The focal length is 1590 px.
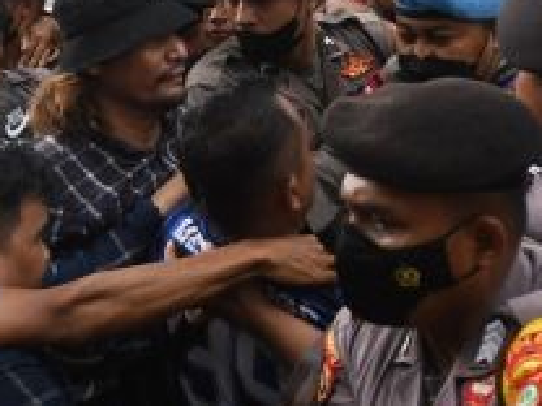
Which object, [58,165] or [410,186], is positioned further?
[58,165]

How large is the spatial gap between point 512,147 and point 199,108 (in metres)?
0.89

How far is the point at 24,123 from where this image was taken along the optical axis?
4462mm

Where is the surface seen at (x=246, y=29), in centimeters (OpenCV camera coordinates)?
(-7, -50, 458)

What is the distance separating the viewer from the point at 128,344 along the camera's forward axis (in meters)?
3.47

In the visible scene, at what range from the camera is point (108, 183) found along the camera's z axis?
3.91m

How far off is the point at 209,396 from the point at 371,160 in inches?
37.1

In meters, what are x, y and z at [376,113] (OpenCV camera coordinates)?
(0.17, -0.15, 2.64)

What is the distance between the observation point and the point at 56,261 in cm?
377

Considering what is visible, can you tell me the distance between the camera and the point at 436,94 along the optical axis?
8.67ft

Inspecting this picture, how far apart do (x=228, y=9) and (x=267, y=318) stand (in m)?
1.87

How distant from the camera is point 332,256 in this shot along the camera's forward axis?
3170mm

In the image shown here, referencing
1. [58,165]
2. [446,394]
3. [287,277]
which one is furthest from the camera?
[58,165]

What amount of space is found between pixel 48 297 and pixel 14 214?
21cm

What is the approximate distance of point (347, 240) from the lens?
269 centimetres

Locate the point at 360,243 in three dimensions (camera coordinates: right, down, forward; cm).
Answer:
(15, 7, 266)

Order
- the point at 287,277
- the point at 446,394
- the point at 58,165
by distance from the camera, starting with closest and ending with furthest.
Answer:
the point at 446,394 < the point at 287,277 < the point at 58,165

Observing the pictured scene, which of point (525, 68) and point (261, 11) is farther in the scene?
point (261, 11)

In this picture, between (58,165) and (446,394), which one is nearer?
(446,394)

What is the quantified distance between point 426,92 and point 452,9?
1.56 meters

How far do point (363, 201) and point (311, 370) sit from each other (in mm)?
544

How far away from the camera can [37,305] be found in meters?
3.10

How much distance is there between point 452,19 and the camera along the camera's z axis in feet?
13.7
